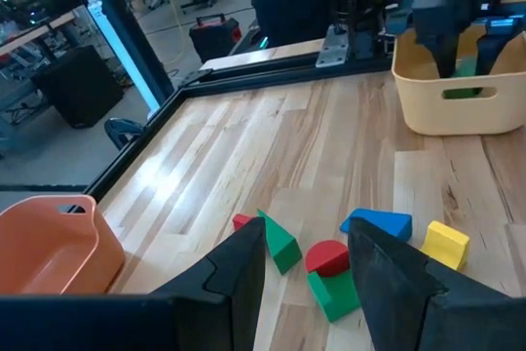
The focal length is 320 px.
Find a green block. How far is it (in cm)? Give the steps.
Location: (284, 250)
Endpoints: (267, 215), (292, 266)
Size in pixels = sqrt((292 - 267)**2 + (266 - 215)**2) = 57 px
Real size ~ 5.2 cm
Depth = focal length * real size / size in pixels = 320 * 5.2 / 57 = 29.2 cm
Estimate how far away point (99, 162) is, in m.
2.525
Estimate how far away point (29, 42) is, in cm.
308.5
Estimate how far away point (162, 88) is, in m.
2.090
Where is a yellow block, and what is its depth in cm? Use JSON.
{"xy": [445, 247], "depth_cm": 23.3}
